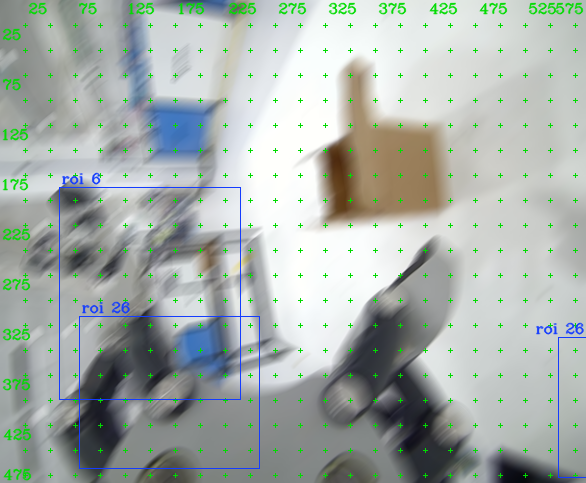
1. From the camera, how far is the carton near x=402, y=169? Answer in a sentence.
In camera coordinates, the carton near x=402, y=169 has a depth of 212 millimeters.
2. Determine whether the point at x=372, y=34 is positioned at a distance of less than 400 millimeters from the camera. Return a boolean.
True
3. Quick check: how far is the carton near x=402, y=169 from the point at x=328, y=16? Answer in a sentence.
The distance from the carton near x=402, y=169 to the point at x=328, y=16 is 307 millimeters.
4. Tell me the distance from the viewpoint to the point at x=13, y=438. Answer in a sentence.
Looking through the camera, the point at x=13, y=438 is about 2795 millimeters away.
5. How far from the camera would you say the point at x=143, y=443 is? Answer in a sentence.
From the lens, the point at x=143, y=443 is about 50 millimeters away.
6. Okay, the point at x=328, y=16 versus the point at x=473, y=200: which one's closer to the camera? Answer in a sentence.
Checking the point at x=328, y=16 against the point at x=473, y=200, the one with less depth is the point at x=473, y=200.
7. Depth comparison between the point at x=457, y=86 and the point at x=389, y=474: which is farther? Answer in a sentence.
Of the two, the point at x=457, y=86 and the point at x=389, y=474, the farther is the point at x=457, y=86.
